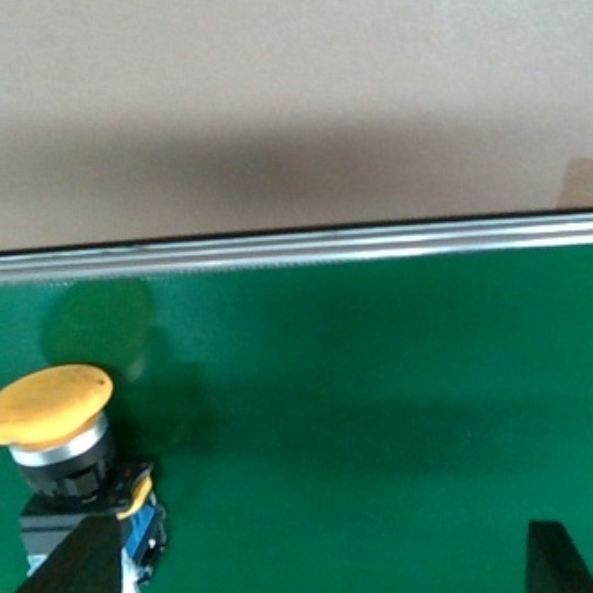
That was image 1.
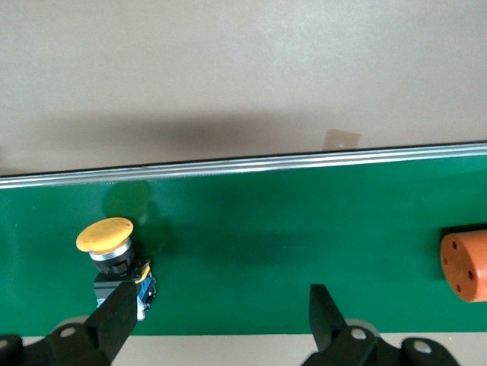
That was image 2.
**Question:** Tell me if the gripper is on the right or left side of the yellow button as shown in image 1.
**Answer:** right

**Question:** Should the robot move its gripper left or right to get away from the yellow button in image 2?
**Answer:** right

